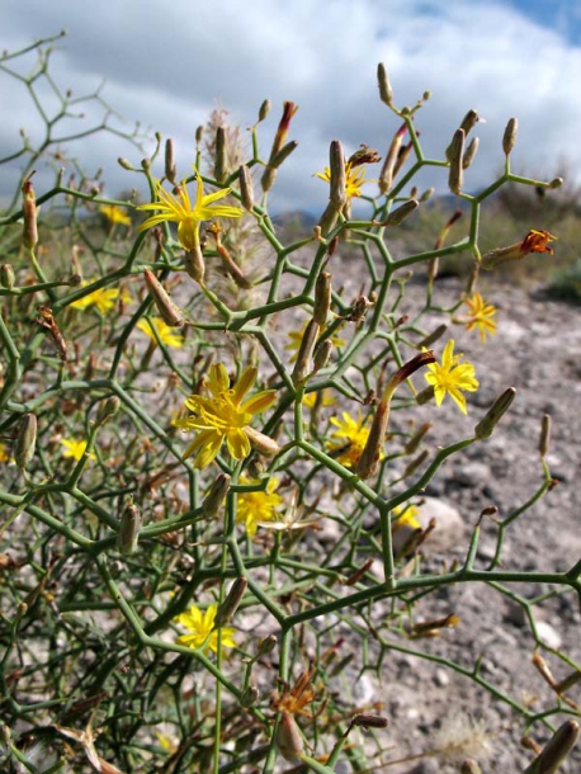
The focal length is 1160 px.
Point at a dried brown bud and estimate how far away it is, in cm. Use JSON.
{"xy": [457, 161], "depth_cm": 22.4}
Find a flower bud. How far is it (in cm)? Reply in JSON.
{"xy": [29, 216], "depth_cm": 21.4}
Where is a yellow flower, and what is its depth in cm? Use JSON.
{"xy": [187, 212], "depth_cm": 20.7}
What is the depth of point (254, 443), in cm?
19.1
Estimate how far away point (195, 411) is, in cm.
19.9
